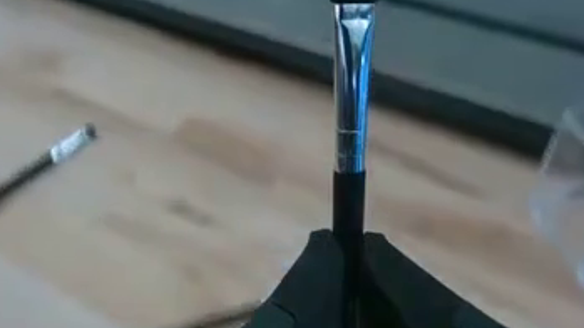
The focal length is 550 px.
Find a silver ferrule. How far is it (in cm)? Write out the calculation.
Location: (355, 14)
Opposite edges: (351, 171), (355, 4)
Apparent span = sqrt((355 - 351)**2 + (171 - 4)**2) = 167 px
Physical span ~ 3.0 cm
Depth = focal length * physical span / apparent span = 550 * 3.0 / 167 = 9.9 cm
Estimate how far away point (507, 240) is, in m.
0.330
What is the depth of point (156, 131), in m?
0.401
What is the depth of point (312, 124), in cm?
40.1
